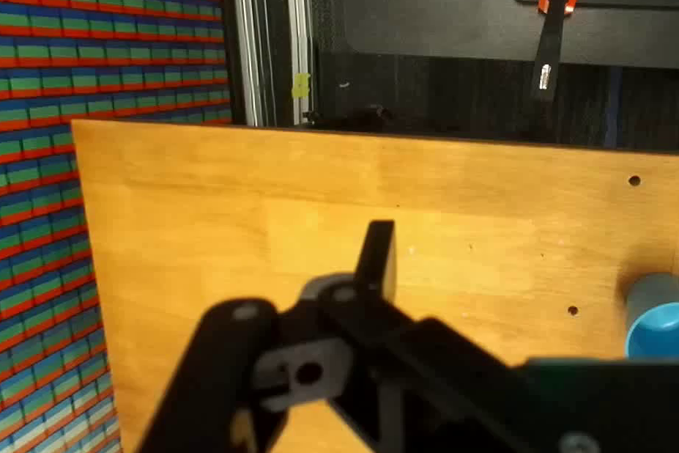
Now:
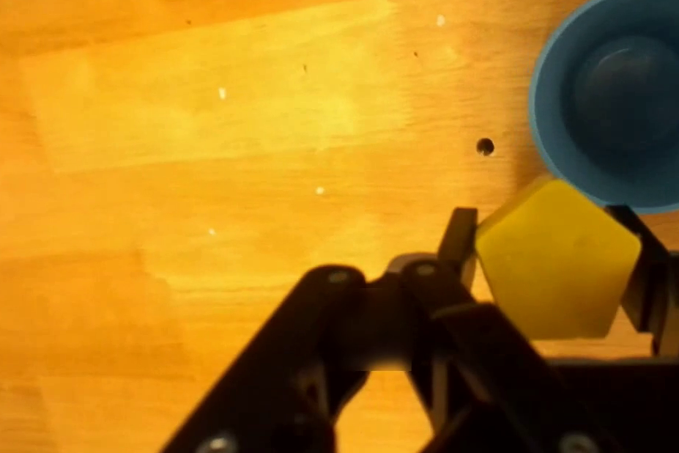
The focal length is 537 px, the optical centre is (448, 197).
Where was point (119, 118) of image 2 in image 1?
[332, 248]
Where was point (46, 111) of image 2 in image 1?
[276, 232]
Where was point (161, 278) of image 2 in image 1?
hidden
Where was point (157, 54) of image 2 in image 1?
[370, 218]
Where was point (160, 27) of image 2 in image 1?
[376, 203]
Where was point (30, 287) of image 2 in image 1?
hidden
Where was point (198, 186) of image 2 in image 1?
hidden
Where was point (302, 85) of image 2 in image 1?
[466, 256]
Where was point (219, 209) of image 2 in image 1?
hidden
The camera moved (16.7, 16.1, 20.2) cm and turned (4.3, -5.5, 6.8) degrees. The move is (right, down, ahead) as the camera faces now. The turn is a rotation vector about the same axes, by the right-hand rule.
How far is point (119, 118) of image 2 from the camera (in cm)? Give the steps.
Same point in image 1: (332, 248)
Lens distortion: small
Without the rotation = (332, 248) rotated by (-4.3, 5.5, -6.8) degrees = (393, 298)
Disparity in x = 393 - 119 = 274 px
Pixels from centre = 393 - 448 = -55 px
Depth = (focal length × move right - pixels from centre × move ahead) / disparity = (537 × 16.7 - (-55) × 20.2) / 274 = (8967.9 - (-1111)) / 274 = 10078.9 / 274 = 36.8 cm
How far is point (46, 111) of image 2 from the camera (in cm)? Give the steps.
Same point in image 1: (276, 232)
Lens distortion: small
Without the rotation = (276, 232) rotated by (-4.3, 5.5, -6.8) degrees = (338, 288)
Disparity in x = 338 - 46 = 292 px
Pixels from centre = 338 - 448 = -110 px
Depth = (focal length × move right - pixels from centre × move ahead) / disparity = (537 × 16.7 - (-110) × 20.2) / 292 = (8967.9 - (-2222)) / 292 = 11189.9 / 292 = 38.3 cm
